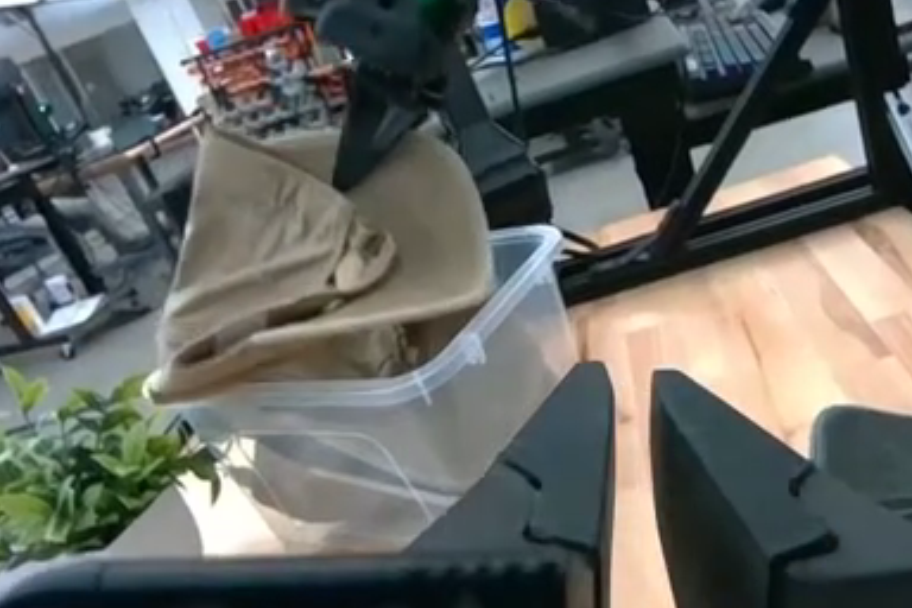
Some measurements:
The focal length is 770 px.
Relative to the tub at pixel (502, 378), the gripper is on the right.
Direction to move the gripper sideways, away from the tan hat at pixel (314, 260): right.
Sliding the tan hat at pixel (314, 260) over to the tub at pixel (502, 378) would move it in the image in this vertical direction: down.
